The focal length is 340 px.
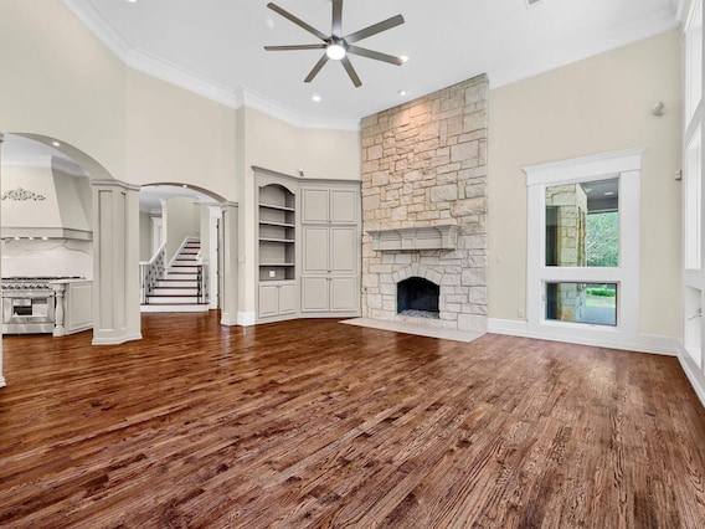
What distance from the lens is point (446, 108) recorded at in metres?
5.48

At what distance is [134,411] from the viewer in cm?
249

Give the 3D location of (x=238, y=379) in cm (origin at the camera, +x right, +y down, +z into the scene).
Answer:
(-103, 105, 312)

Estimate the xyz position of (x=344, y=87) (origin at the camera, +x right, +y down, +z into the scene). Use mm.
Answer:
(-117, -2918, 5550)

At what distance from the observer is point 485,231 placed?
508 centimetres

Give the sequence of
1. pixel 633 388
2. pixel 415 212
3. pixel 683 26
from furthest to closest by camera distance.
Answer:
pixel 415 212, pixel 683 26, pixel 633 388

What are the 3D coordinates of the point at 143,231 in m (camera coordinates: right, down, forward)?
(-7.12, -1.13, 11.85)

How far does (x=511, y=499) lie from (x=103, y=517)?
1.74 m

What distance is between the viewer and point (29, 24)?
3296 millimetres

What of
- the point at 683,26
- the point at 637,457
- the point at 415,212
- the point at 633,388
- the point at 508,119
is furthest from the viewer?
the point at 415,212

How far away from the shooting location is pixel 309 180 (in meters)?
6.65

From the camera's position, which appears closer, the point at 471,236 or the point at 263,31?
the point at 263,31

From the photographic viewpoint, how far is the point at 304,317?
21.7 ft

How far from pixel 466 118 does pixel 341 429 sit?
16.2ft

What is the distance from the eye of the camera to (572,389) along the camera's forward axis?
2759 millimetres

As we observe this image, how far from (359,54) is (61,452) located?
13.6 feet

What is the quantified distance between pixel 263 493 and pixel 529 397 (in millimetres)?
2075

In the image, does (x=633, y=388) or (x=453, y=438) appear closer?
(x=453, y=438)

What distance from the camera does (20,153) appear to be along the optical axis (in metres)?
5.65

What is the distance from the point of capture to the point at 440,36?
4.25 m

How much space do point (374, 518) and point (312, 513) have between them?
0.26 metres

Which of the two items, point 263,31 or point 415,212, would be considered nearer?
point 263,31

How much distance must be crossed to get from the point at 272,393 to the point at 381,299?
12.5 ft
